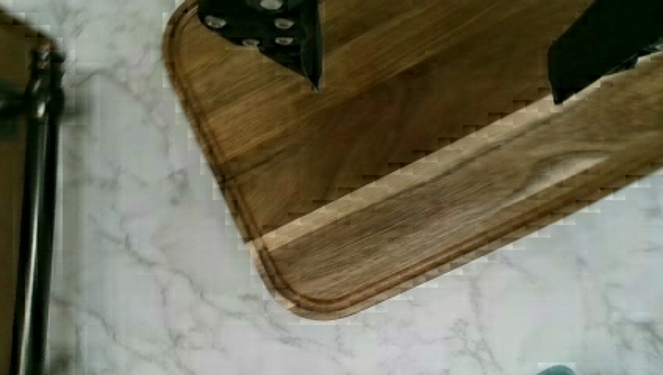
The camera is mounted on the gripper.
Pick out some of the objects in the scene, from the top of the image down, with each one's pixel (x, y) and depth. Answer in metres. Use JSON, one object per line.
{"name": "wooden cutting board", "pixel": [17, 39], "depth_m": 0.409}
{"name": "black metal handle", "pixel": [43, 103], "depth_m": 0.367}
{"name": "wooden cutting board", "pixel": [433, 139], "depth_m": 0.397}

